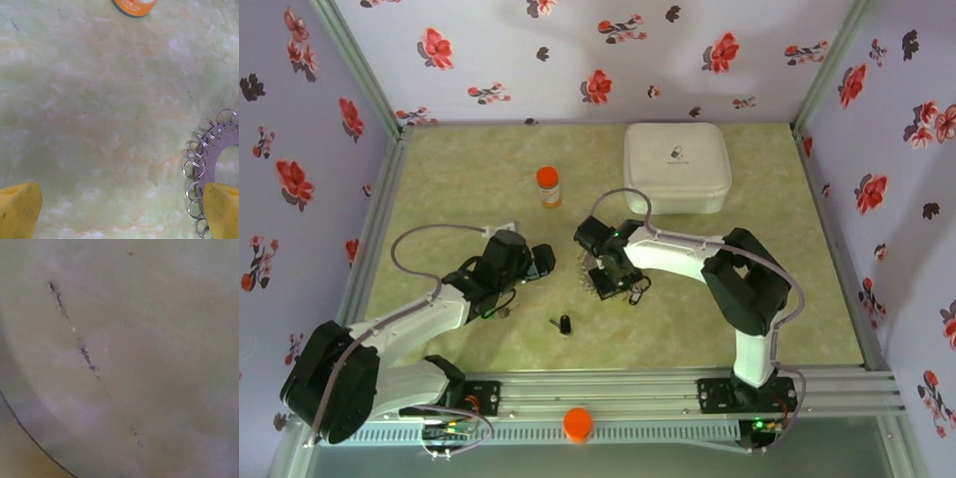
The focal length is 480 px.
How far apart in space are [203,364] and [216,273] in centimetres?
1.6

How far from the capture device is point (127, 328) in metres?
0.087

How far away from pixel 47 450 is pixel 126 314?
3.0 centimetres

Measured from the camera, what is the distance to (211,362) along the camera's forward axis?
0.296 ft

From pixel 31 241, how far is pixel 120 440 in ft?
0.133

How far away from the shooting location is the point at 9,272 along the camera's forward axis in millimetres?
83

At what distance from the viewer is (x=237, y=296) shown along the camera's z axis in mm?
88

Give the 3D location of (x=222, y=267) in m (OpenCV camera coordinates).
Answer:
(0.017, -0.015, 0.086)

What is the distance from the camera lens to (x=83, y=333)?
87mm

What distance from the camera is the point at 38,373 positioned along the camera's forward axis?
88 mm

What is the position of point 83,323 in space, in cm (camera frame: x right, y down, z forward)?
(-0.7, -0.6, 8.6)

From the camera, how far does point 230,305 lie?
88 millimetres

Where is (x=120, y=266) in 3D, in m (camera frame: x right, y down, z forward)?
(0.000, -0.016, 0.084)

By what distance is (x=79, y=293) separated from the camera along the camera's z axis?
0.278ft

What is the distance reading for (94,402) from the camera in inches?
3.55

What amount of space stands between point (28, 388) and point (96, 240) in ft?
0.096
